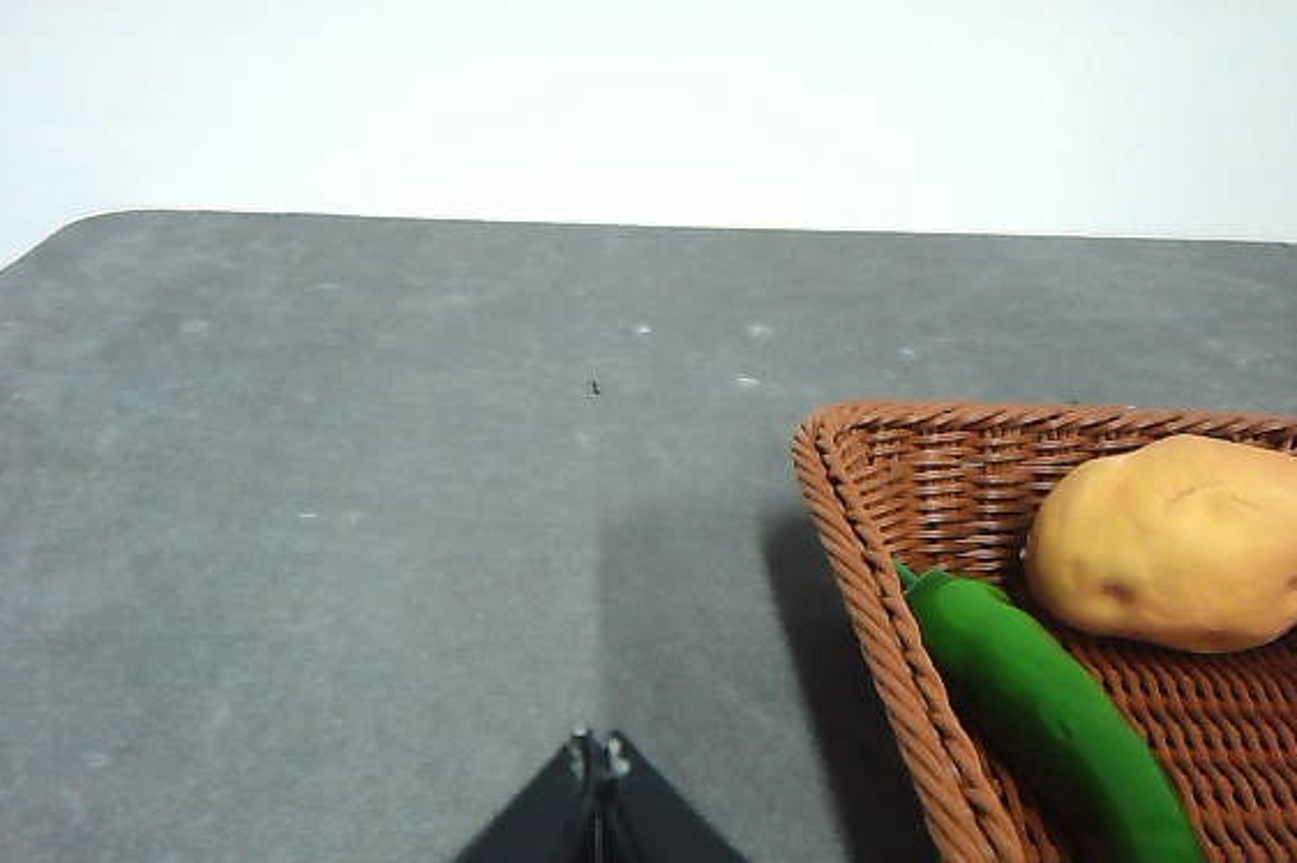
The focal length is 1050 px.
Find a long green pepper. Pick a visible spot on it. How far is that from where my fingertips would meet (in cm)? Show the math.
Where the fingertips would meet: at (598, 766), depth ≈ 13.3 cm
Long green pepper: at (1067, 748), depth ≈ 25.5 cm
Ahead = object depth − fingertip depth = 25.5 − 13.3 = 12.2 cm
Right of the fingertips ≈ 11.4 cm
Down from the fingertips ≈ 2.0 cm
Straight-line distance = √(ahead² + right² + down²) = √(12.2² + 11.4² + 2.0²) = 16.8 cm
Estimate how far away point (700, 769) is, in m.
0.298
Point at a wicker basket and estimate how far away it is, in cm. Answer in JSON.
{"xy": [882, 626], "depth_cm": 25.4}
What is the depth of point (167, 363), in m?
0.511
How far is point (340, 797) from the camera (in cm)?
28.3
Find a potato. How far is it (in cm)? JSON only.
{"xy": [1182, 543], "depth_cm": 29.6}
